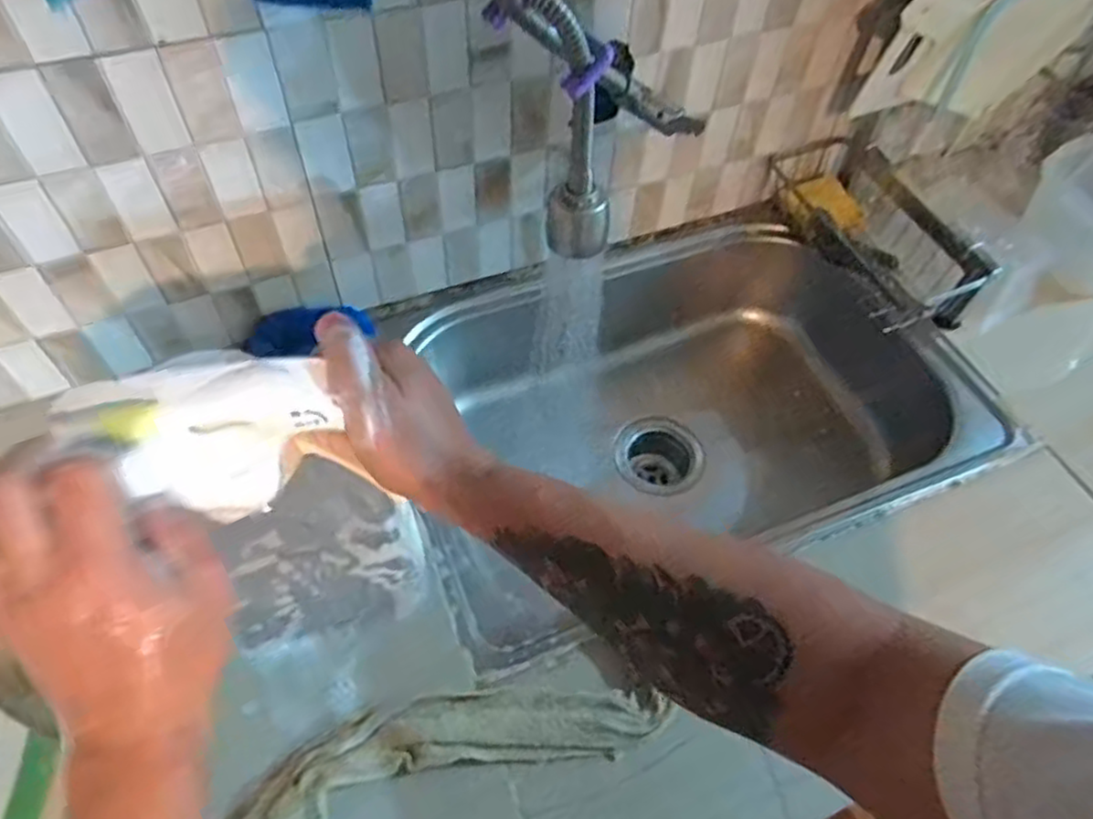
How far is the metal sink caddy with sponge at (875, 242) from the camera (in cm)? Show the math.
Opposite edges: (777, 152), (956, 328)
True size ≈ 27.5 cm
Size in pixels = sqrt((956 - 777)^2 + (328 - 152)^2) = 251 px
Focal length ≈ 710 px
Depth = focal length * true size / size in pixels = 710 * 27.5 / 251 = 77.8 cm
